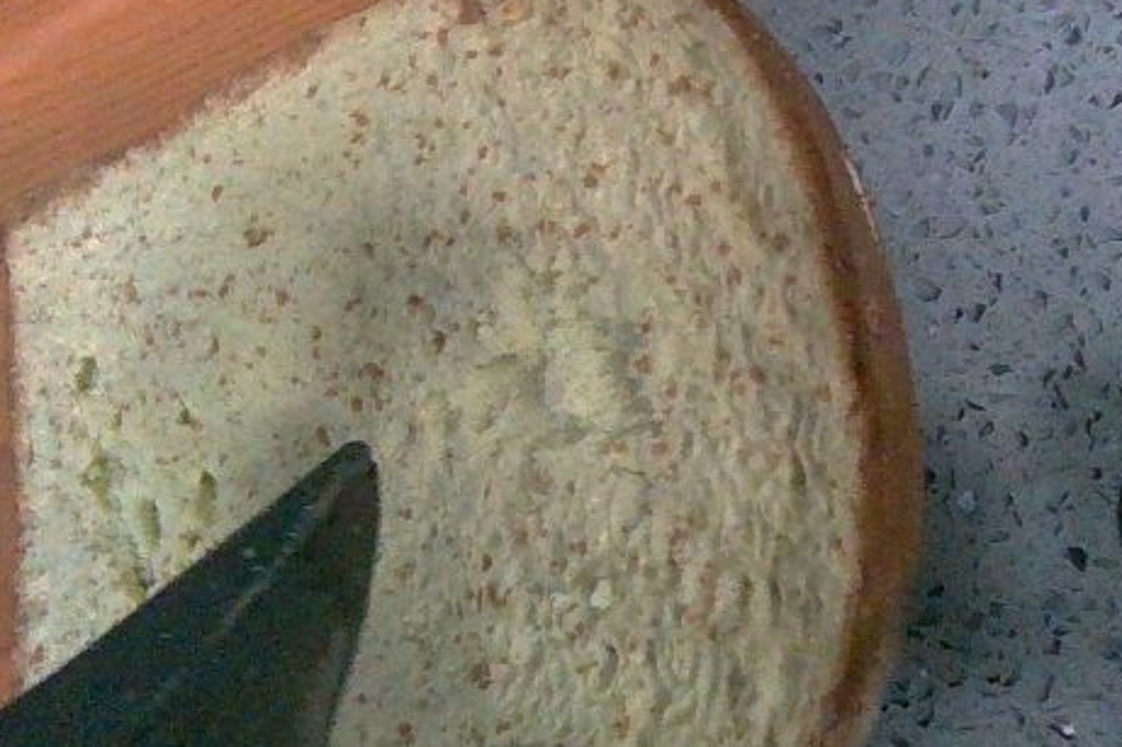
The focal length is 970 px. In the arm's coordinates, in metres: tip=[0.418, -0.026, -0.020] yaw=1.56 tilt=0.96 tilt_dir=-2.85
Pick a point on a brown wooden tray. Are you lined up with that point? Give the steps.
Brown wooden tray: pixel (110, 3)
Going straight down, the gripper lands at: (748, 474)
Gap right in the image ≈ -0.137 m
Gap up in the image ≈ 0.101 m
Image right, in the arm's axes = (cos(yaw), sin(yaw)) = (cos(1.56), sin(1.56)) = (0.011, 1.000)
Image up, in the arm's axes = (-sin(yaw), cos(yaw)) = (-1.000, 0.011)
Move = gap right × image right + gap up × image up = -0.137 × (0.011, 1.000) + 0.101 × (-1.000, 0.011) = (-0.103, -0.136) m
Goal = tip + move = (0.418, -0.026) + (-0.103, -0.136) = (0.315, -0.162) m
Length of the move = √((-0.103)² + (-0.136)²) = 0.171 m
Lined up (within 0.02 m)? 0.171 ≥ 0.02, so no
